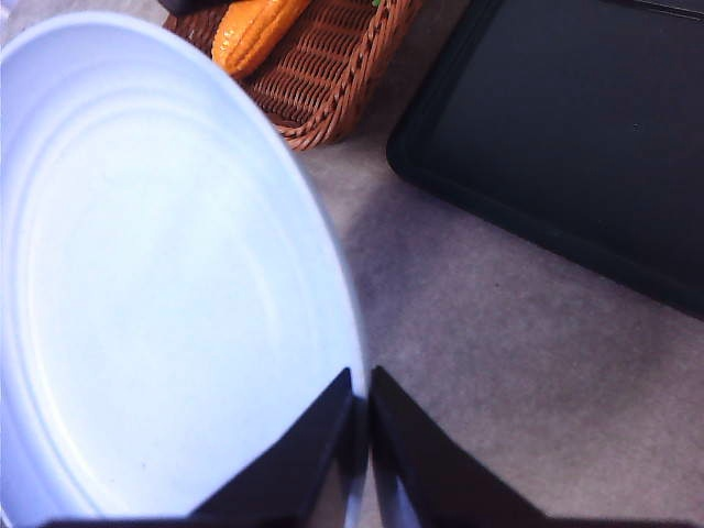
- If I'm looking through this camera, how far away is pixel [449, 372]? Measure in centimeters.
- 28.5 centimeters
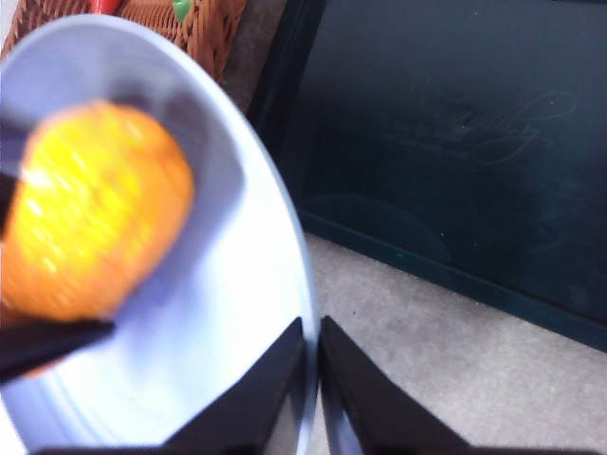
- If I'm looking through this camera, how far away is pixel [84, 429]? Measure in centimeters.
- 16.7 centimeters
